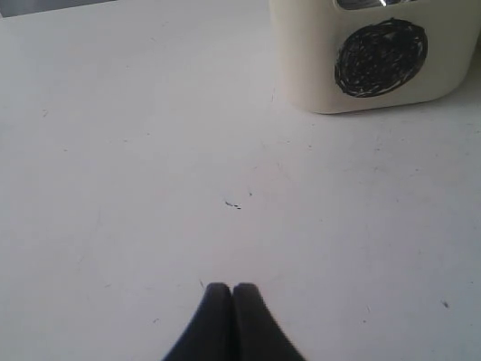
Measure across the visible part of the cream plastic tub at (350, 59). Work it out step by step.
Actual size: about 14.5 cm
Opposite edges: (279, 56), (471, 56)
Size in the image = 471 - 279 = 192 px
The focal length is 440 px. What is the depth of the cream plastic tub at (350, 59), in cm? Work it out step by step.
Distance = focal length * actual size / size in the image = 440 * 14.5 / 192 = 33.2 cm
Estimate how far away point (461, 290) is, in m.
0.25
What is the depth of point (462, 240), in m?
0.27
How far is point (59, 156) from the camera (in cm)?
39.6
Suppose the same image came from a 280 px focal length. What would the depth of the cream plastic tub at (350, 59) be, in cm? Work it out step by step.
Distance = focal length * actual size / size in the image = 280 * 14.5 / 192 = 21.1 cm
